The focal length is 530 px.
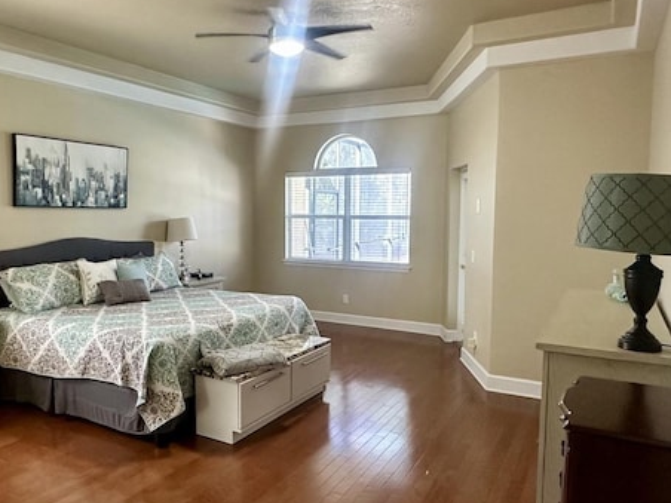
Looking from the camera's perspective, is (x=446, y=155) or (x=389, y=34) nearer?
(x=389, y=34)

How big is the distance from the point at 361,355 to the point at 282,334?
1445mm

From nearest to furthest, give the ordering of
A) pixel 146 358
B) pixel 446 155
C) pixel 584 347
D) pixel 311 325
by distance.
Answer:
1. pixel 584 347
2. pixel 146 358
3. pixel 311 325
4. pixel 446 155

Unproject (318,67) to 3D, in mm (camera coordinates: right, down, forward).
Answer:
(-179, -1875, 5365)

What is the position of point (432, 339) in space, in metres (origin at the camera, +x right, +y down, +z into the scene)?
(1.12, 1.02, 6.24)

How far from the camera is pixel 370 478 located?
2980 millimetres

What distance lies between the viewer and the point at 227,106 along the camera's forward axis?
21.8 ft

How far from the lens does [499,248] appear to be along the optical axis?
447cm

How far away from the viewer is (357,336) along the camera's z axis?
6361 millimetres

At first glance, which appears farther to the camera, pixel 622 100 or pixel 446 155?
pixel 446 155

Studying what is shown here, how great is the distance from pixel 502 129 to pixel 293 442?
293 centimetres

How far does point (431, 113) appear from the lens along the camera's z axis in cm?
624

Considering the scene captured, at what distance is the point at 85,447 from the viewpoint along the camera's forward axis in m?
3.25

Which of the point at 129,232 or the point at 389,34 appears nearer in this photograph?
the point at 389,34

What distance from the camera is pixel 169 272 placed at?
17.5 ft

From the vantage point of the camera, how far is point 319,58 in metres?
5.05

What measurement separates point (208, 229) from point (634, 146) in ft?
15.2

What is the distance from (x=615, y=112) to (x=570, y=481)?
3.40 m

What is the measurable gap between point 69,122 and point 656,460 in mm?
5008

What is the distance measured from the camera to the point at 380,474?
9.94ft

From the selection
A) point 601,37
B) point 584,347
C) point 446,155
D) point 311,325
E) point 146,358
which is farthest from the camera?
point 446,155

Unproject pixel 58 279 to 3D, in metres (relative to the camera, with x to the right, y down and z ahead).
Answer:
(-2.29, 0.23, 4.26)

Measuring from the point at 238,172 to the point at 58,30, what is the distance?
314 centimetres
